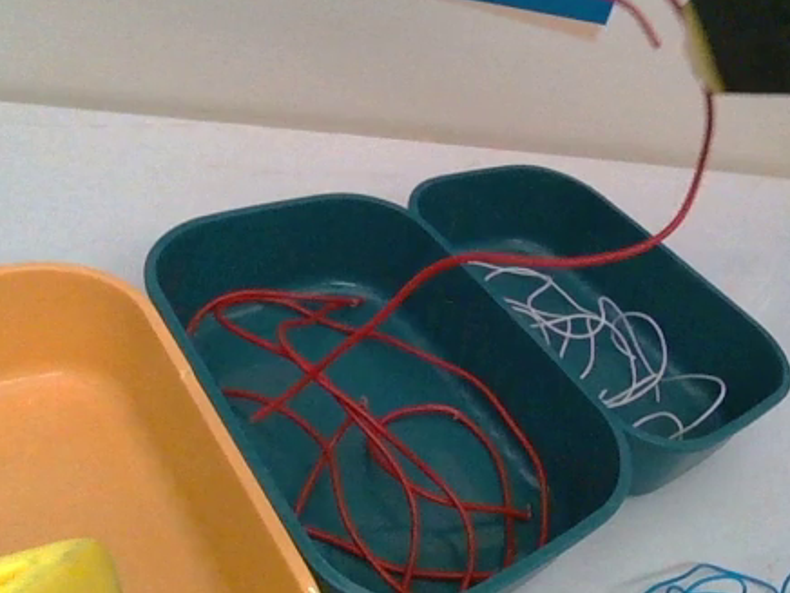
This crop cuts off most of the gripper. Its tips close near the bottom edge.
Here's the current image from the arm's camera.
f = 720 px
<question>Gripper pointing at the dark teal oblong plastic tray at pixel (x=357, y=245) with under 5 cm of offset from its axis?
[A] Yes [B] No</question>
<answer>[B] No</answer>
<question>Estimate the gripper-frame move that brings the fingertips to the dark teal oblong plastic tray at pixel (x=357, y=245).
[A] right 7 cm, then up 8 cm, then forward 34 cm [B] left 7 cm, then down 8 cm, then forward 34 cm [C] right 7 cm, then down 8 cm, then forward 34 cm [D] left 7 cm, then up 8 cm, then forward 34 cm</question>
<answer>[B] left 7 cm, then down 8 cm, then forward 34 cm</answer>
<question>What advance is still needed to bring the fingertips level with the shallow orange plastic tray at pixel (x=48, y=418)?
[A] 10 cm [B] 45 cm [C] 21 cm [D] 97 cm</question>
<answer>[C] 21 cm</answer>
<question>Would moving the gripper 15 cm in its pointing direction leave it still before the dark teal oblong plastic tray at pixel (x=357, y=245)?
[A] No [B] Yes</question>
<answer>[B] Yes</answer>
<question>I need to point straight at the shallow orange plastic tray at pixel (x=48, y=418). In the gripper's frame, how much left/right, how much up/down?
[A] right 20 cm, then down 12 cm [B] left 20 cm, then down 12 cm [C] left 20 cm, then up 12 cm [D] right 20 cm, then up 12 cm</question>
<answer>[B] left 20 cm, then down 12 cm</answer>
